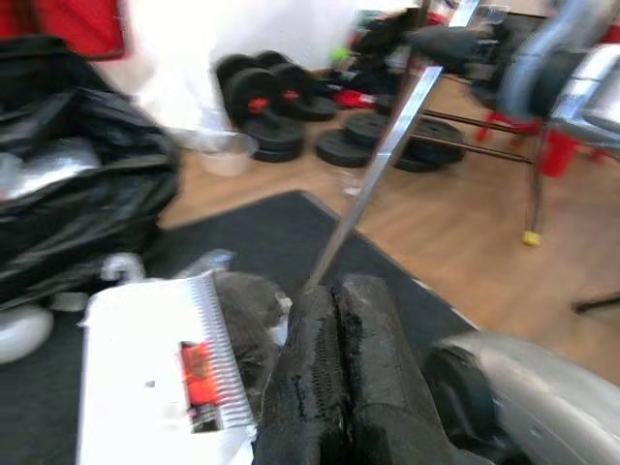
**Question:** What's the distance between the surface at 333,325 and the surface at 560,98 (cm)?
**Answer:** About 26.0 centimetres, straight-line.

**Question:** What's the distance between the surface at 125,265 and the surface at 134,221 (cm)?
**Answer:** About 7.9 centimetres, straight-line.

**Question:** What's the distance between the surface at 500,433 and the surface at 500,267 (cm)?
**Answer:** About 66.1 centimetres, straight-line.

**Question:** distance camera the surface at 560,98
I need it in cm.
**Answer:** About 25.6 centimetres from the camera.

**Question:** is the surface at 500,267 more distant from the lens than the surface at 125,265
**Answer:** yes

**Question:** What is the distance between the camera and the surface at 500,433 (cm)?
**Answer:** 31.9 centimetres or so.

**Question:** Tell me how far into the scene the surface at 333,325 sits, measured from the camera. I need it in cm.
**Answer:** Roughly 7.8 centimetres.

**Question:** Need depth of the surface at 439,396 from the camera. I need it in cm.
**Answer:** Maybe 36.3 centimetres.

